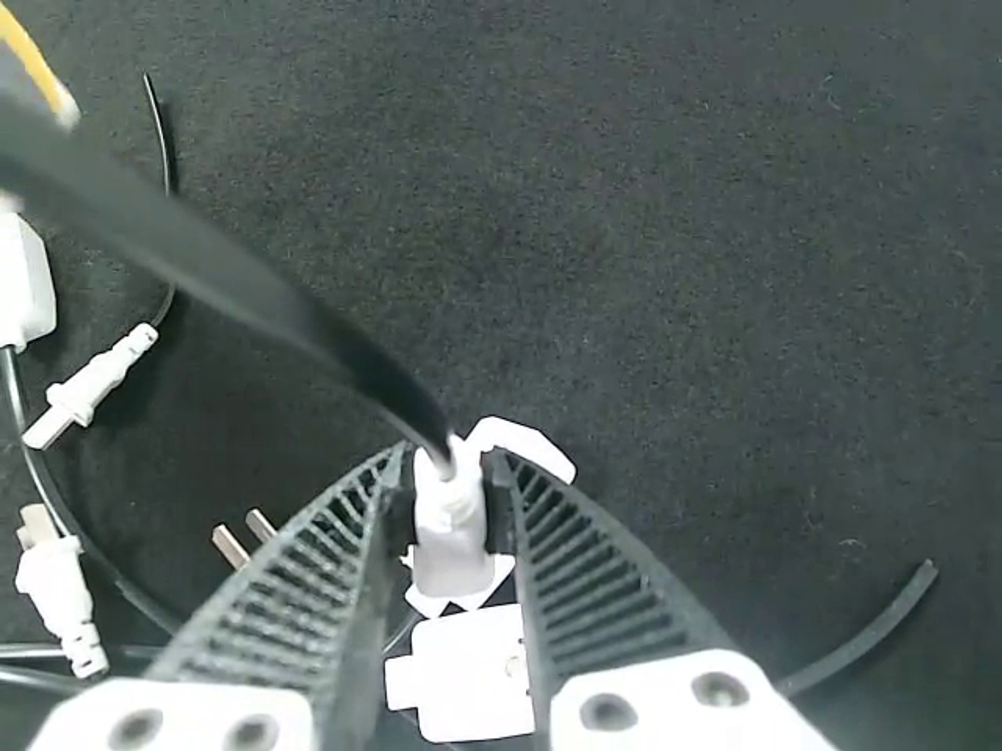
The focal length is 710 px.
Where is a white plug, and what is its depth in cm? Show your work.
Location: (50, 578)
Endpoints: (33, 504), (72, 670)
Apparent size = sqrt((72 - 33)^2 + (670 - 504)^2) = 171 px
True size: about 5.1 cm
Depth = focal length * true size / apparent size = 710 * 5.1 / 171 = 21.2 cm
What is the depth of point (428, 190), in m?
0.269
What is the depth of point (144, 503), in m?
0.224
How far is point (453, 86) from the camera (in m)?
0.291
